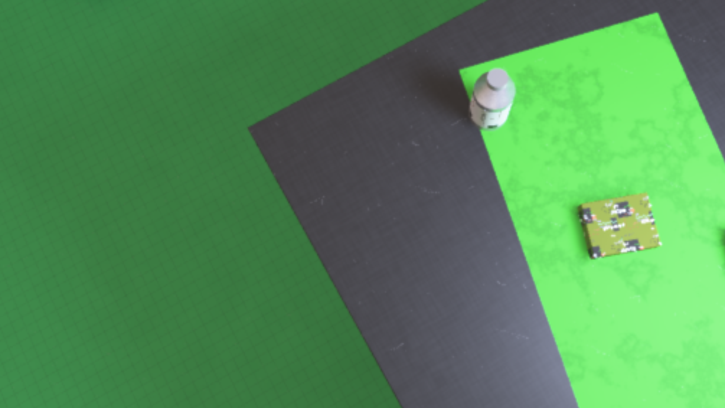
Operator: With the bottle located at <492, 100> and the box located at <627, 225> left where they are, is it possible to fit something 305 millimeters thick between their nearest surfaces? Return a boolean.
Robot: false
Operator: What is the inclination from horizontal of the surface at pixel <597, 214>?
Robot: 0 degrees
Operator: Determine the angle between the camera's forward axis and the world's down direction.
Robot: 15 degrees
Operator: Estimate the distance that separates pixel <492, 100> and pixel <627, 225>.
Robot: 282 millimeters
